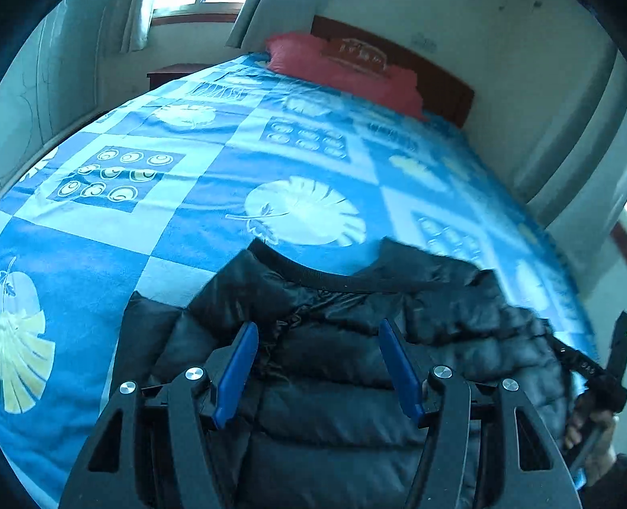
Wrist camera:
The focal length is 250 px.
- How far does the black puffer jacket at column 347, row 354 lie from the point of view of this shot, in cm?
- Roughly 15.6cm
- How far does the dark wooden headboard at column 447, row 86 lie from the point of view of this shot, in cm?
- Roughly 116.3cm
- How far does the blue patterned bed cover at column 195, row 218 lie from the point of view of this shot, in cm?
- Roughly 21.3cm
- How far does the nightstand at column 171, row 74 lie from the point of view of this shot, in cm?
- Roughly 93.2cm
- How far does the red pillow at column 343, row 70 lie from the point of view of this shot, in cm?
- Roughly 90.3cm
